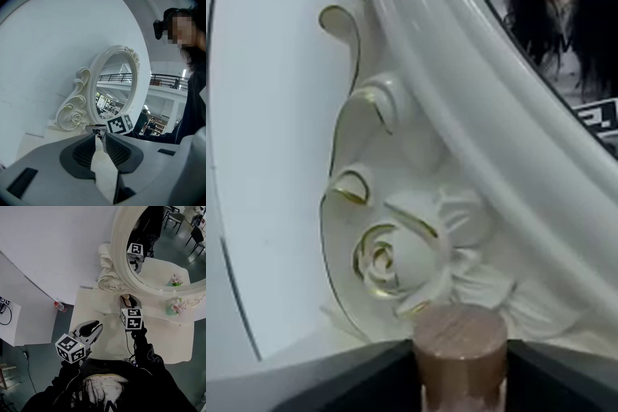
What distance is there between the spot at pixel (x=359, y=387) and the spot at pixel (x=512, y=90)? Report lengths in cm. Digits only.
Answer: 10.6
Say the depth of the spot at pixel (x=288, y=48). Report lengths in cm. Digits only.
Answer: 29.8
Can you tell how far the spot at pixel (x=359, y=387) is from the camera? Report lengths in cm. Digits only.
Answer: 7.0
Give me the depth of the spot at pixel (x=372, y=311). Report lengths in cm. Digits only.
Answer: 17.9
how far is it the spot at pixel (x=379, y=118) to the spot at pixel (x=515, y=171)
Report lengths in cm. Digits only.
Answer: 8.0
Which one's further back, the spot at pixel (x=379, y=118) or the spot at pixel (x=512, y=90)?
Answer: spot at pixel (x=379, y=118)
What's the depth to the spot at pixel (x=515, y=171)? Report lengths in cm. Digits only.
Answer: 9.3
